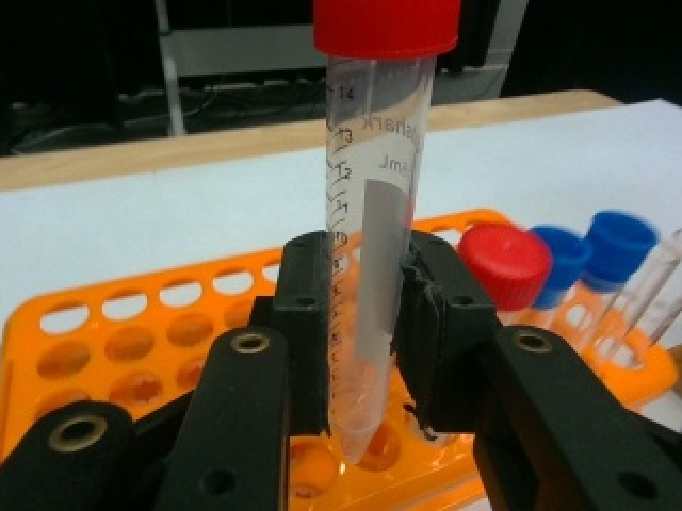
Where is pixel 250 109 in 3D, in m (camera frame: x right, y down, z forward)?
(-0.391, -0.627, 1.973)

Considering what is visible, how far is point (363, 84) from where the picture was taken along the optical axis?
6.4cm

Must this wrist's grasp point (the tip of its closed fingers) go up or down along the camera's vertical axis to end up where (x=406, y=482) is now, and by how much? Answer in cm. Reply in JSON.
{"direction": "down", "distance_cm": 6.2}

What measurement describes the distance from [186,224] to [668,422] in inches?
11.40

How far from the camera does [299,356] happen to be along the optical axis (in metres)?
0.07

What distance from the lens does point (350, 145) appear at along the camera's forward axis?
0.07 m

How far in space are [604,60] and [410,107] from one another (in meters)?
1.41

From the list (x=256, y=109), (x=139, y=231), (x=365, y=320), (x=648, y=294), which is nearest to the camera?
(x=365, y=320)

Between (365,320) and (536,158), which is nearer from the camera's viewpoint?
(365,320)

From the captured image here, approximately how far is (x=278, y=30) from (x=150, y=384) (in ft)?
5.59

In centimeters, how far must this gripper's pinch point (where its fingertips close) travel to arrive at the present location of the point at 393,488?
6.9

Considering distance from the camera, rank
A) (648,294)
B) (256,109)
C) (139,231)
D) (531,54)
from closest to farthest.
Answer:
(648,294), (139,231), (531,54), (256,109)

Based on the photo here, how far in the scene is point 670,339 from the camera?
0.879 feet

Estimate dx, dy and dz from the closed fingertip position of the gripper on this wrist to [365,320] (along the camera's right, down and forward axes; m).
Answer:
(0.000, 0.005, -0.026)

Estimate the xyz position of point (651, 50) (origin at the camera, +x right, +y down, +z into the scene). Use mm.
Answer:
(715, -476, 1097)

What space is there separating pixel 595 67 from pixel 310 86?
1334 mm

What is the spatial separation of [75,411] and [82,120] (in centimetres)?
202.1

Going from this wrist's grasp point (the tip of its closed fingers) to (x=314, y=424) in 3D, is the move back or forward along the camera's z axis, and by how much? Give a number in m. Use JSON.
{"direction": "back", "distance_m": 0.031}

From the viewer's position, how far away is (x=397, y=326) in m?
0.09

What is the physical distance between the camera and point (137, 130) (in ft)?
5.77

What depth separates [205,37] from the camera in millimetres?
1541

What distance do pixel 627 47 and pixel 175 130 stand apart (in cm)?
137.9

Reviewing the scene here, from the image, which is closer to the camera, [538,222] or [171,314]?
[171,314]

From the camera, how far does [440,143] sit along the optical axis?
43.9 centimetres

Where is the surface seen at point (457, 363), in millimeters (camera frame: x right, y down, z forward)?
(18, 17, 73)

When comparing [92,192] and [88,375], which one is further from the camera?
[92,192]

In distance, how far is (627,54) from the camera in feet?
3.78
